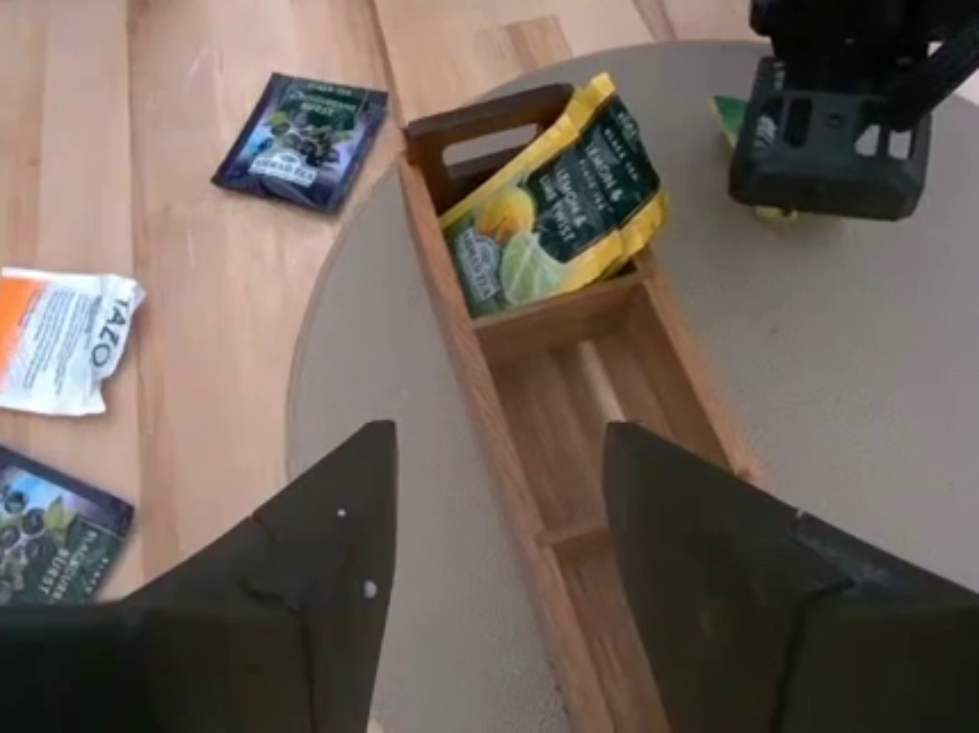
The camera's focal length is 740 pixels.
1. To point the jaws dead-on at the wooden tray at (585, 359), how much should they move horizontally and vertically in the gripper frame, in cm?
right by 4.8 and down by 6.2
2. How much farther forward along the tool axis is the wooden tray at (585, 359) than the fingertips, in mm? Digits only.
179
